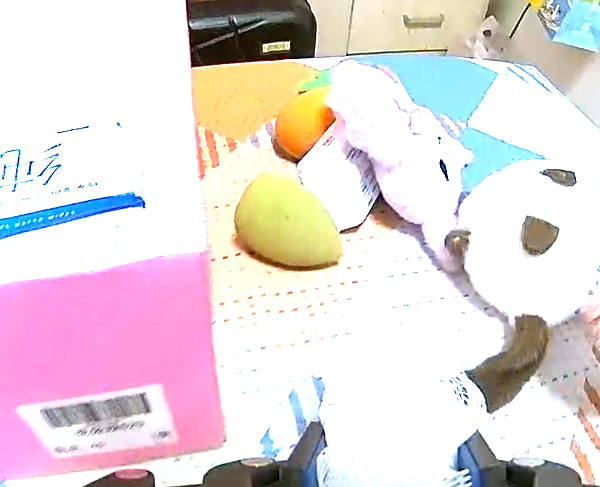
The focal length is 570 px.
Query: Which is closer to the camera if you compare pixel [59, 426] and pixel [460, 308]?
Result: Pixel [59, 426].
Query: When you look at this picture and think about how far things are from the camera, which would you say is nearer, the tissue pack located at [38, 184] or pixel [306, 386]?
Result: Pixel [306, 386].
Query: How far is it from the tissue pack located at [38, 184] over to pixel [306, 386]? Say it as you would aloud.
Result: Nineteen centimetres.
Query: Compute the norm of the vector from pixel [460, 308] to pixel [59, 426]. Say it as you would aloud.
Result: Nineteen centimetres.
